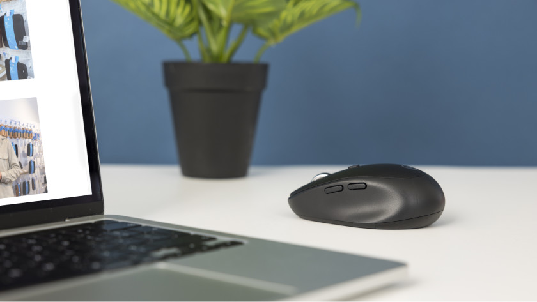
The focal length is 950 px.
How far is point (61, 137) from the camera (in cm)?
61.5
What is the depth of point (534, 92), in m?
1.187
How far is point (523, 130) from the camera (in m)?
1.200
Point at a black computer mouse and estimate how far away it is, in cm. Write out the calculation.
Pixel: (371, 197)
Edges: (288, 200), (444, 197)
Size in the image = sqrt((444 - 288)^2 + (200 - 197)^2) = 156 px
True size: about 10.3 cm
Distance from the camera = focal length * true size / size in the image = 950 * 10.3 / 156 = 62.7 cm
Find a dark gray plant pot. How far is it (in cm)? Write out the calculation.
Pixel: (215, 115)
Edges: (215, 63), (215, 177)
Size in the image = 177 - 63 = 114 px
True size: about 10.6 cm
Distance from the camera = focal length * true size / size in the image = 950 * 10.6 / 114 = 88.3 cm
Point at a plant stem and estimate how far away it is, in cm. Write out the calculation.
Pixel: (208, 32)
Edges: (199, 5), (214, 58)
Size in the image = sqrt((214 - 199)^2 + (58 - 5)^2) = 55 px
True size: about 5.2 cm
Distance from the camera = focal length * true size / size in the image = 950 * 5.2 / 55 = 89.8 cm
